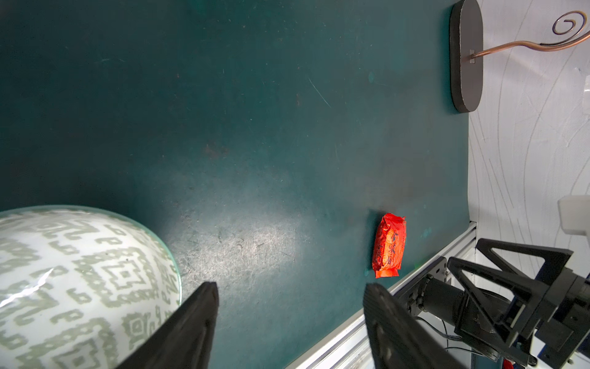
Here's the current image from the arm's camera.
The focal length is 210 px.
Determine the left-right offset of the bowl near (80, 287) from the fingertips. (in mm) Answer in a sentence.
With respect to the gripper tips, the lateral displacement of the bowl near (80, 287) is 146 millimeters to the left.
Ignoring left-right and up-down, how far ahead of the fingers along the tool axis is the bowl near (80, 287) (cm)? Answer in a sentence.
The remaining forward travel before the fingers are even with the bowl near (80, 287) is 3.3 centimeters.
